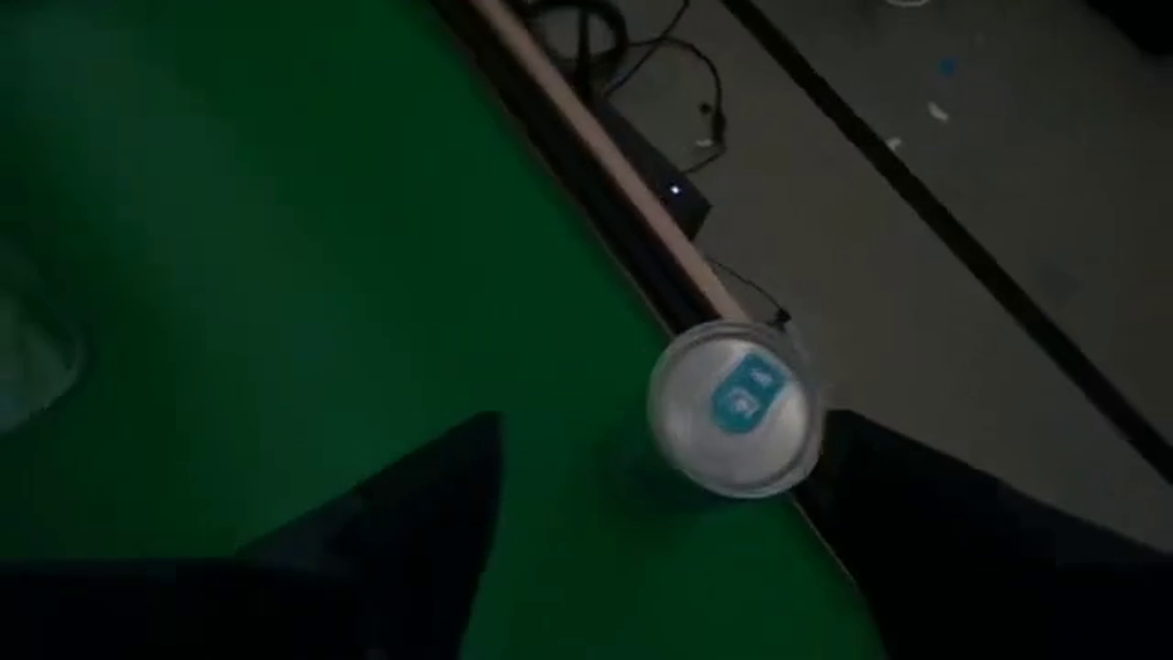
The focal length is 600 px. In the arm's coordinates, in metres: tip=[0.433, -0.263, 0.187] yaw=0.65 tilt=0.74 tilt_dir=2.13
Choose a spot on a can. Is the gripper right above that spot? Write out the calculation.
Can: at (735, 402)
Spot straight below the gripper: (579, 516)
Gap right in the image: about 0.037 m
Gap up in the image: about 0.022 m
Image right, in the arm's axes = (cos(yaw), sin(yaw)) = (cos(0.65), sin(0.65)) = (0.796, 0.605)
Image up, in the arm's axes = (-sin(yaw), cos(yaw)) = (-0.605, 0.796)
Move = gap right * image right + gap up * image up = 0.037 * (0.796, 0.605) + 0.022 * (-0.605, 0.796) = (0.016, 0.040) m
Target = tip + move = (0.433, -0.263) + (0.016, 0.040) = (0.449, -0.223) m
Length of the move = sqrt(0.016^2 + 0.040^2) = 0.043 m
Lined up (within 0.02 m)? 0.043 >= 0.02, so no
